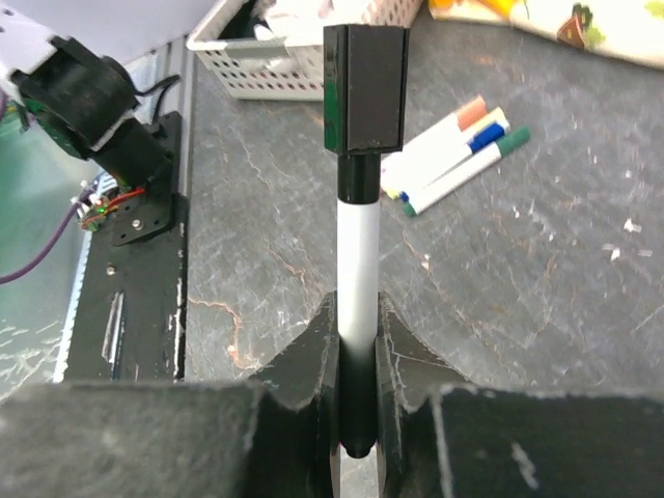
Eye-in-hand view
Query: Where along the depth axis is the spot at [609, 210], counting from the camera?
(A) 0.155m
(B) 0.302m
Result: (B) 0.302m
Query: Where along the depth axis is the spot at [36, 112], counting from the camera?
(A) 0.988m
(B) 0.642m
(C) 0.417m
(D) 1.522m
Result: (C) 0.417m
Query: Where along the depth axis is the spot at [602, 172], counting from the camera?
(A) 0.649m
(B) 2.675m
(C) 1.318m
(D) 0.320m
Result: (D) 0.320m
Query: Where along the depth axis is the spot at [352, 231], counting from the camera?
(A) 0.055m
(B) 0.097m
Result: (B) 0.097m
Query: Where along the depth axis is the spot at [597, 263], counting from the camera?
(A) 0.143m
(B) 0.286m
Result: (B) 0.286m
Query: Where along the depth axis is the spot at [406, 376], counting from the camera?
(A) 0.016m
(B) 0.036m
(C) 0.080m
Result: (C) 0.080m
Query: Estimate depth: the spot at [508, 228].
(A) 0.487m
(B) 0.324m
Result: (B) 0.324m
